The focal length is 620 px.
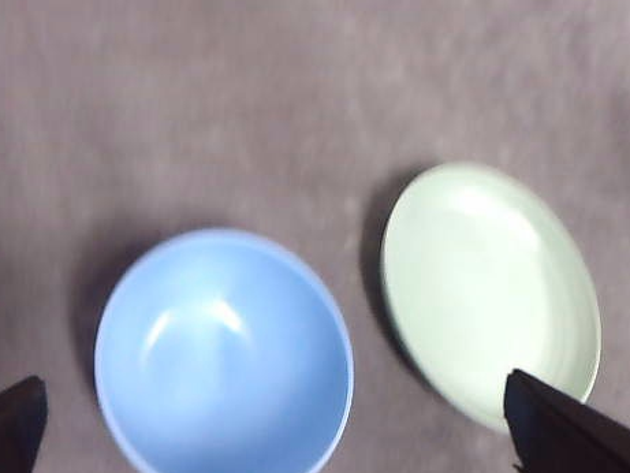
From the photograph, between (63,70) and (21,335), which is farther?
(63,70)

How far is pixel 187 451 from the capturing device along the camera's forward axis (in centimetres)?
31.8

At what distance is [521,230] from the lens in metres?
0.51

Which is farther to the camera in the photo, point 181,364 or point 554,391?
point 181,364

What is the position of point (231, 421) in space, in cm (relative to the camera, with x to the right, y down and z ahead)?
(-4.6, 10.3, 34.2)

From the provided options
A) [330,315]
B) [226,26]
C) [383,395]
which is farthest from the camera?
[226,26]

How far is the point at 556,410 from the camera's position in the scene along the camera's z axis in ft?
0.34

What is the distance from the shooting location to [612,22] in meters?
0.74

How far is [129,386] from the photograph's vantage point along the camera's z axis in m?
0.32

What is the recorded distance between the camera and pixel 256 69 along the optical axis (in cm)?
45.5

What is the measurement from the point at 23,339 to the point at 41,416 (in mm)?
216

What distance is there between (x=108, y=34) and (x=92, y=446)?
25.8 cm

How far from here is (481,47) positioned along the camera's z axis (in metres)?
0.60

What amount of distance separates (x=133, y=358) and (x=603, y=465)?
28.2 centimetres

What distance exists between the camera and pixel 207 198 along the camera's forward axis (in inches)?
15.55

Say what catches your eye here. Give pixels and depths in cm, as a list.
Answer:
- bowl [224, 369]: 35.9 cm
- plate [485, 290]: 47.5 cm

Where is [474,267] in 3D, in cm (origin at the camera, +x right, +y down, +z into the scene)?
(12.1, 2.3, 47.8)

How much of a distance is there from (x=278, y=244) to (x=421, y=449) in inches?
6.35
